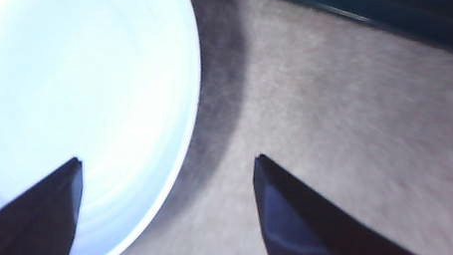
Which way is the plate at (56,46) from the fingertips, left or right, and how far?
Approximately 6.7 cm to the left.
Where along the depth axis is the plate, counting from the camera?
Looks like 26.7 cm.
